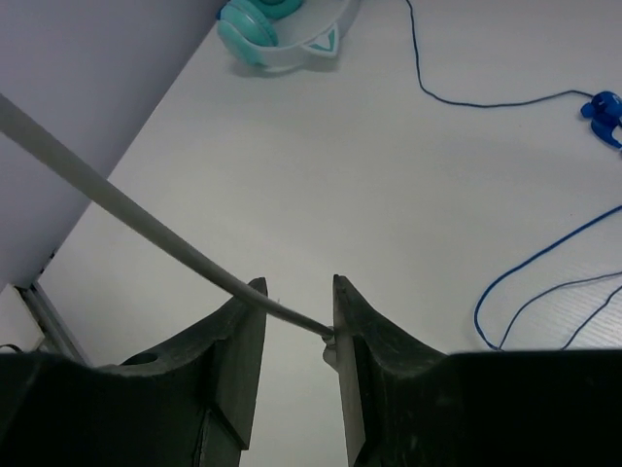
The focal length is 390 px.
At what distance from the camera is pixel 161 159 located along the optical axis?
1.864ft

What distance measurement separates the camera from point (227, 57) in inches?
23.35

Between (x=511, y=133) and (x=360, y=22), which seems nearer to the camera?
(x=511, y=133)

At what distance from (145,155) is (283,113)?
0.842ft

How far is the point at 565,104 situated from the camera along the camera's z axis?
31.0 centimetres

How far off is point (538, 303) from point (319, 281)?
177mm

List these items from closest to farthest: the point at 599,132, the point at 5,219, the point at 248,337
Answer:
the point at 248,337 < the point at 599,132 < the point at 5,219

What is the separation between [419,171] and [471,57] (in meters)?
0.13

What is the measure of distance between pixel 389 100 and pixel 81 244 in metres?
0.50

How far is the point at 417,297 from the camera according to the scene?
30.6 centimetres

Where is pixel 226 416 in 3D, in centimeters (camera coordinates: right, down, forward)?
(-1.8, 3.8, 8.0)

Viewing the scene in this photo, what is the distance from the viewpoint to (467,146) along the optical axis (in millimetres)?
338

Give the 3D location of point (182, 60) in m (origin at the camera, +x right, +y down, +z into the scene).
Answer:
(-0.245, -0.328, 0.714)

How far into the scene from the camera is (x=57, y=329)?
1.719 feet

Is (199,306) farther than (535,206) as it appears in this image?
Yes

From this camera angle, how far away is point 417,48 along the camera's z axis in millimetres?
412

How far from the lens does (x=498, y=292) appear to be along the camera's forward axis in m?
0.28
